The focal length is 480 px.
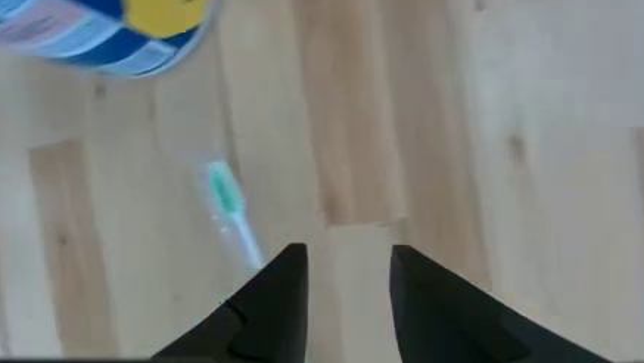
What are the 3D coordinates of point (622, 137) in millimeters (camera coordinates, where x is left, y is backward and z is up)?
(-145, -236, 21)

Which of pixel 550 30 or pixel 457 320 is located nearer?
pixel 457 320

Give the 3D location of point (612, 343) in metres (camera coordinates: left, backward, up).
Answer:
(-0.144, -0.242, -0.080)

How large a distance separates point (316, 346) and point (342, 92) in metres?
0.139

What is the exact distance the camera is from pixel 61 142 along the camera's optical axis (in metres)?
0.280

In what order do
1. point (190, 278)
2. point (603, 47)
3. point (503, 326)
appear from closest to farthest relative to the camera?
1. point (503, 326)
2. point (603, 47)
3. point (190, 278)

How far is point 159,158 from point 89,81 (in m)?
0.063

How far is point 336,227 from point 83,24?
0.154 m

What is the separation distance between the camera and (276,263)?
0.306 feet

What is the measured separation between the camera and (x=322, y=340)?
0.264 m

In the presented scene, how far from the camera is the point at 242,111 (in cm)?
26.3

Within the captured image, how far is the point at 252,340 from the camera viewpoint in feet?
0.207

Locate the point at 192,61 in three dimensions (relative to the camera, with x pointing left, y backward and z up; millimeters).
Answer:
(73, -266, 68)

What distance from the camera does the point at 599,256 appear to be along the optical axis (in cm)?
24.0

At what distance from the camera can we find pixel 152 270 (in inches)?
10.87

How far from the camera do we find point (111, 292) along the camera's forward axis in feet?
0.922

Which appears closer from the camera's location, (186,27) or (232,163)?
(186,27)

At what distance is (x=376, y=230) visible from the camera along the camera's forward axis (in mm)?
256

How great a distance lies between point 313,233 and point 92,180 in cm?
13.6

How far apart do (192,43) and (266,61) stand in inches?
1.61

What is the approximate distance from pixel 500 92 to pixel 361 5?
8.4cm

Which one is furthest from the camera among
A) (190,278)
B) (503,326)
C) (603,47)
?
(190,278)

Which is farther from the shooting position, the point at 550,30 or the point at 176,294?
the point at 176,294
